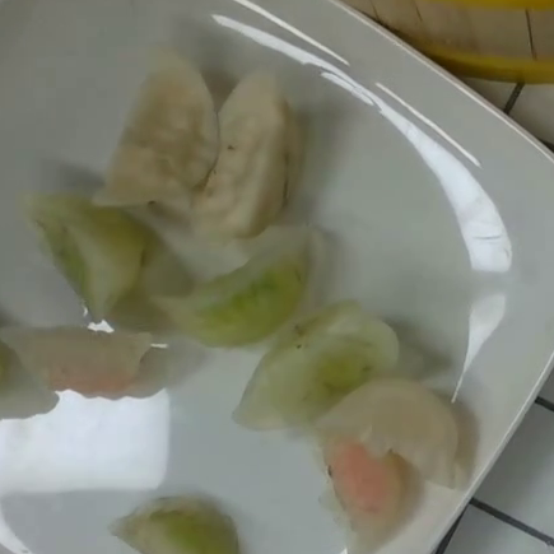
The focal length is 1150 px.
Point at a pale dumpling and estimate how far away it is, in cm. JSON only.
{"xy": [162, 163], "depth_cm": 39.4}
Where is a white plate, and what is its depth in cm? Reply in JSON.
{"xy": [450, 212], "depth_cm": 39.4}
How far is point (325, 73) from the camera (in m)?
0.405
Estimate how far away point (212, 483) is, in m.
0.395
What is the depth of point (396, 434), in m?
0.370
